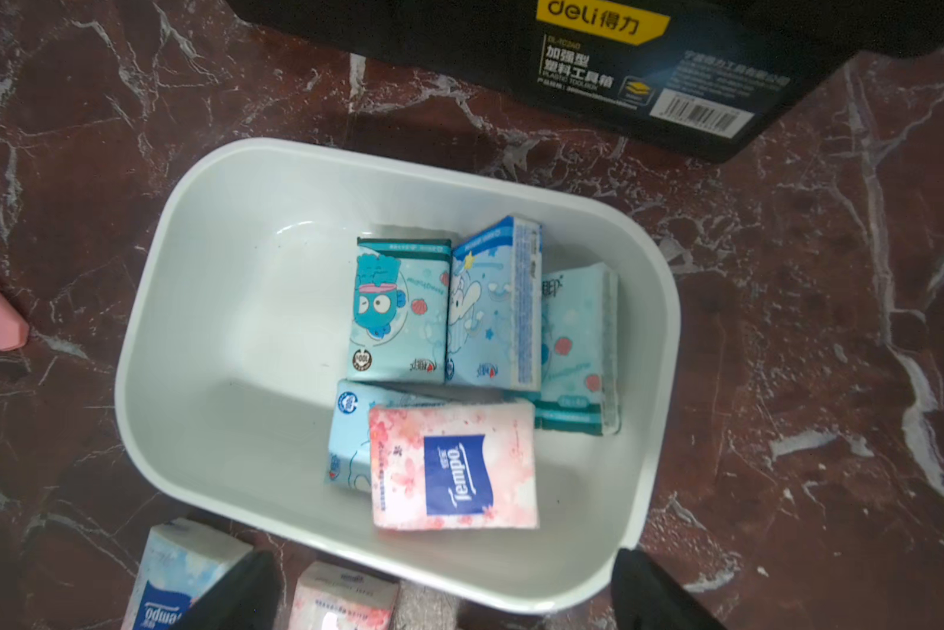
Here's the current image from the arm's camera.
**Question:** Would the white storage box @ column 233, row 354 fit inside a box that only just holds the light blue tissue packet @ column 497, row 263?
**Answer:** no

**Question:** A graduated filter darkens the photo progressively toward its top edge. Which of the light blue tissue packet @ column 497, row 263 or the pink packet @ column 450, row 455 gets darkened more?
**Answer:** the light blue tissue packet

**Question:** If you read the image row by row starting at the top edge, which of the light blue tissue packet @ column 497, row 263 or the pink packet @ column 450, row 455 comes up first?
**Answer:** the light blue tissue packet

**Question:** If someone claimed the light blue tissue packet @ column 497, row 263 is smaller than the white storage box @ column 233, row 354, would they be in error?
**Answer:** no

